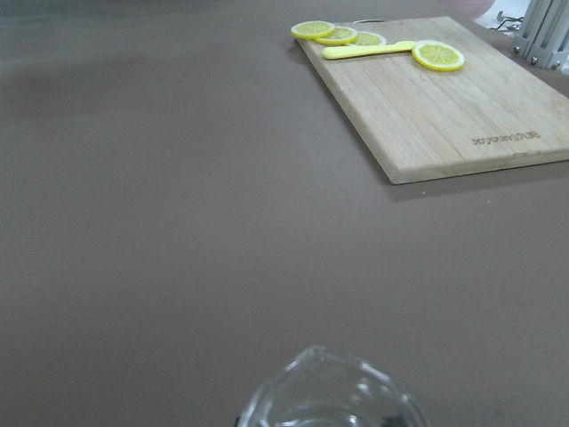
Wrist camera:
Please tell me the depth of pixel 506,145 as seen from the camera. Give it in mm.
Roughly 369 mm.
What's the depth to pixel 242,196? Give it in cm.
Roughly 33.3 cm.
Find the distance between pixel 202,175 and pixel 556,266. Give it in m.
Roughly 0.278 m.
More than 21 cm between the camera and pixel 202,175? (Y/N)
Y.
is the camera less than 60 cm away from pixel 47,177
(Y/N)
Y.
